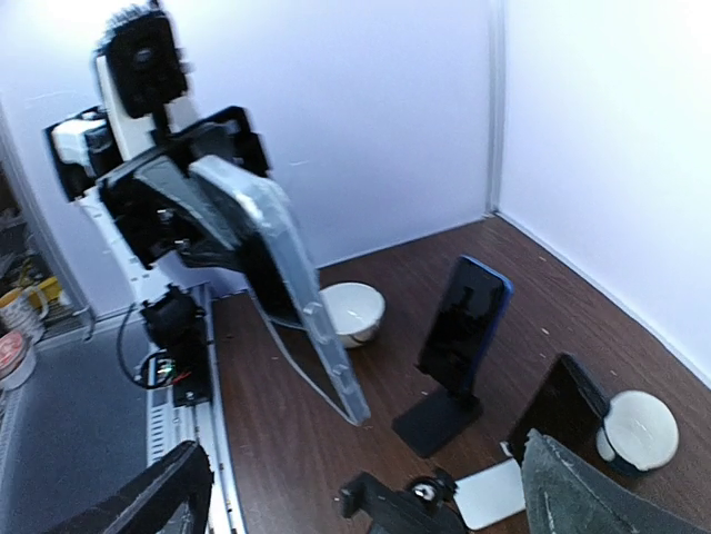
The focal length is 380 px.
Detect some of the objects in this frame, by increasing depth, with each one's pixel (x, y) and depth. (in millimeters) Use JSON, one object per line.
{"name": "black smartphone", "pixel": [569, 407], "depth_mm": 271}
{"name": "white cup", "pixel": [639, 434], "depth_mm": 373}
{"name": "blue smartphone", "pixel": [476, 298], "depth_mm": 375}
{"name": "black phone stand", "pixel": [427, 427], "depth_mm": 460}
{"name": "white bowl", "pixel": [356, 310], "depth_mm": 625}

